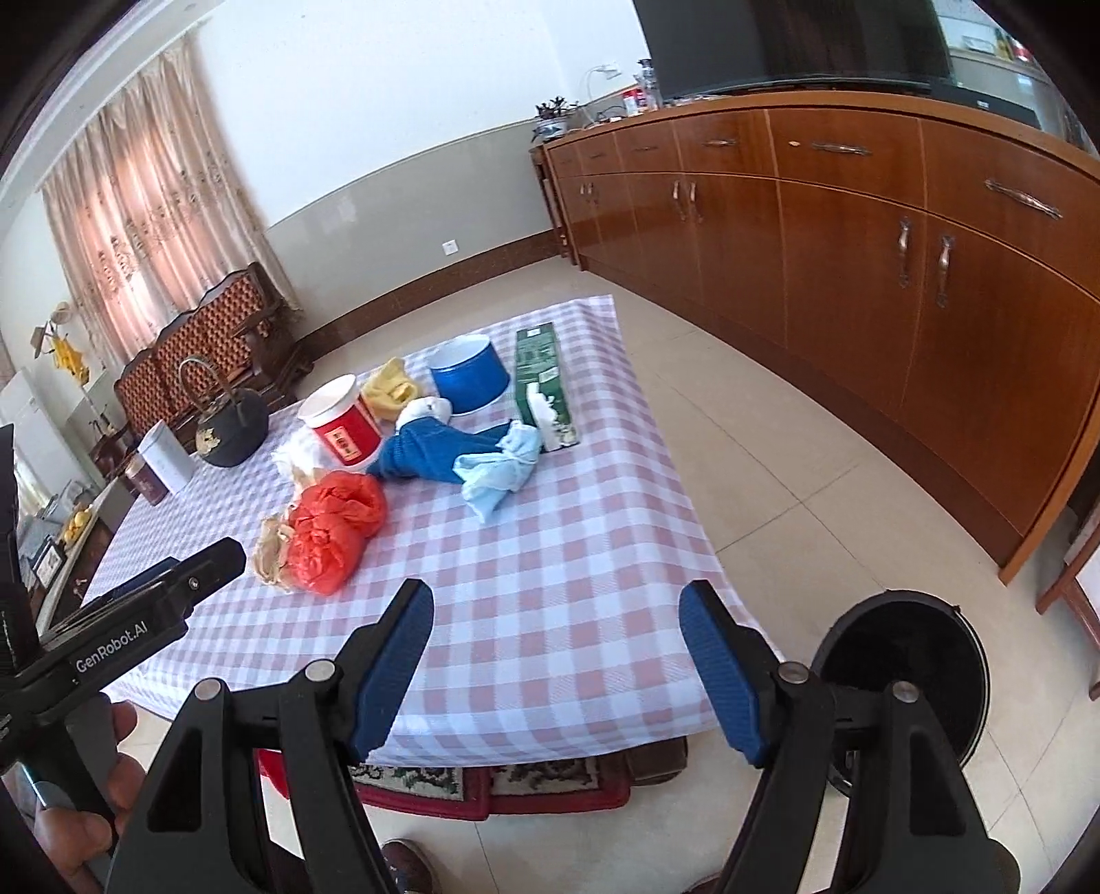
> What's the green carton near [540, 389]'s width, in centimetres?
about 3.6 centimeters
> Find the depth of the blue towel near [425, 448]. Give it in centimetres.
about 32.1 centimeters
